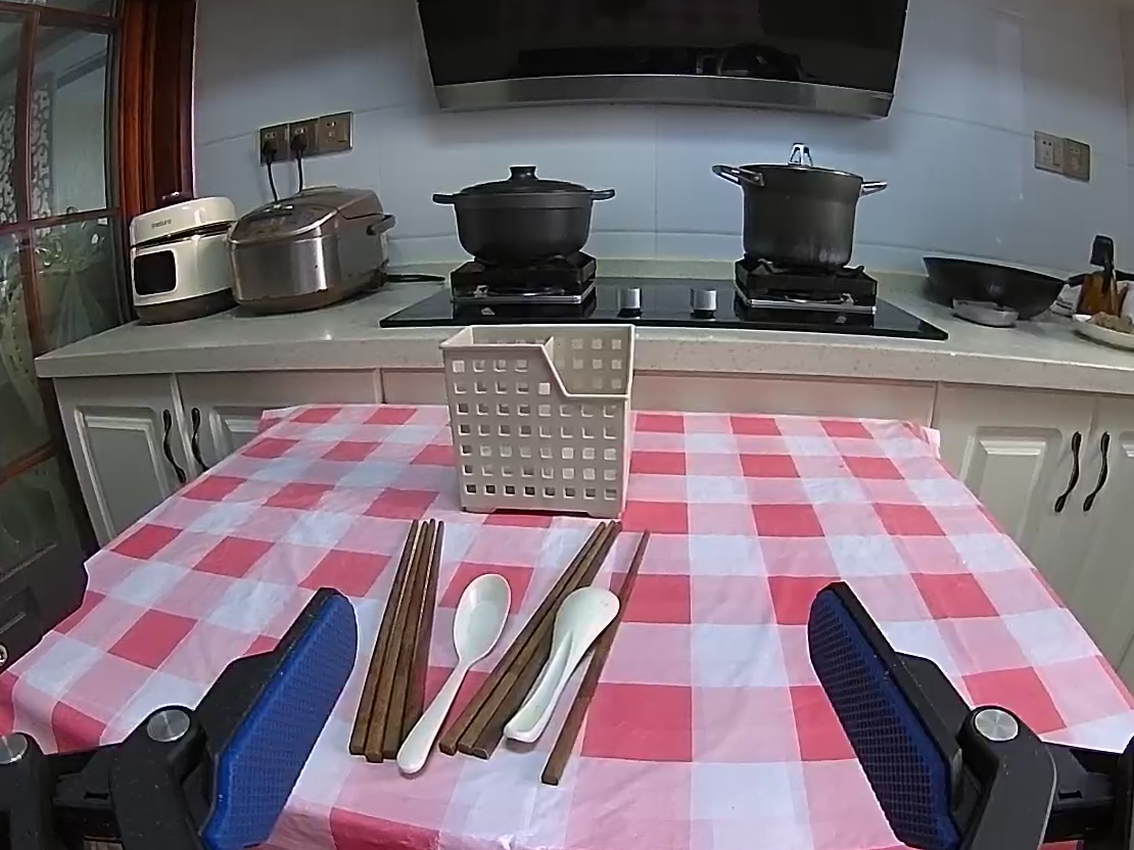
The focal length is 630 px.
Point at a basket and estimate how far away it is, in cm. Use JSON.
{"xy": [536, 397], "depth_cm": 48.9}
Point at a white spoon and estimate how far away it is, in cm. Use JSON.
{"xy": [485, 601], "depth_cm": 39.3}
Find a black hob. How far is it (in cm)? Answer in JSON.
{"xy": [508, 296], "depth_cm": 96.3}
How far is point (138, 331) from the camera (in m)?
1.01
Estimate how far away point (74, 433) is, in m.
0.94
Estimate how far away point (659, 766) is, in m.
0.28
